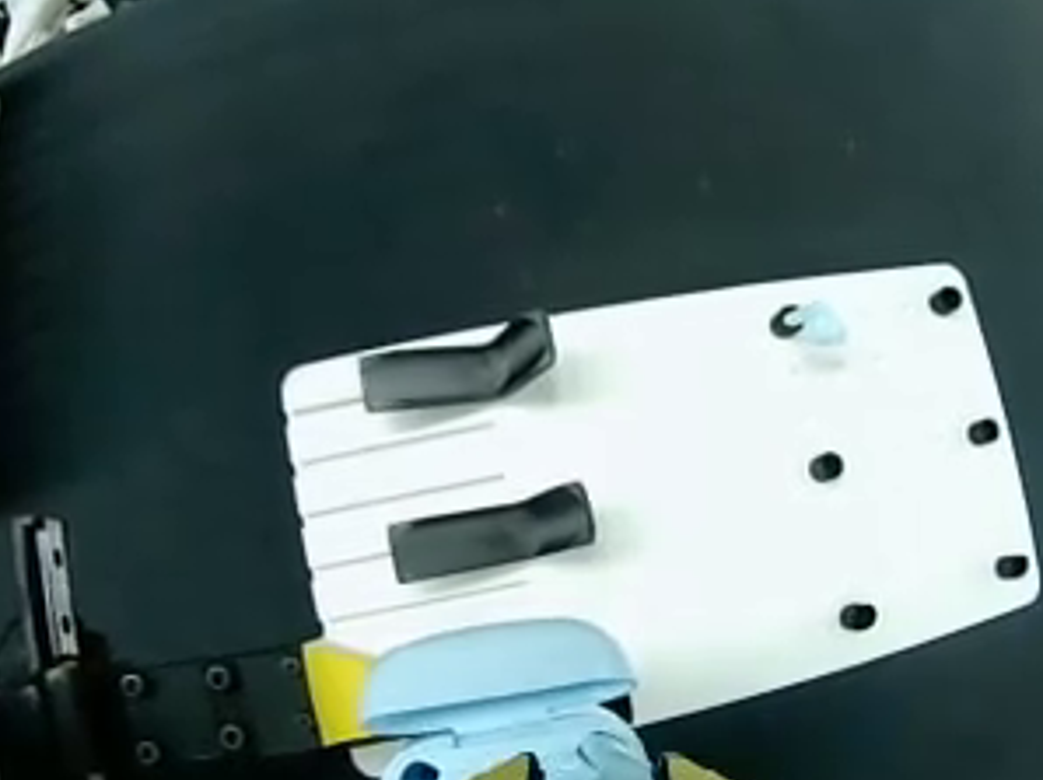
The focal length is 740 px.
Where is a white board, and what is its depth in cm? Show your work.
Pixel: (694, 417)
Opposite edges: (627, 306), (696, 706)
Size in pixels = √((696 - 627)² + (706 - 306)²) = 406 px
Real size ≈ 15.7 cm
Depth = focal length · real size / size in pixels = 740 · 15.7 / 406 = 28.6 cm
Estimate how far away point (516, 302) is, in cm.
28.8
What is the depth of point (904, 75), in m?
0.329
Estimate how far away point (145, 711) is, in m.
0.124
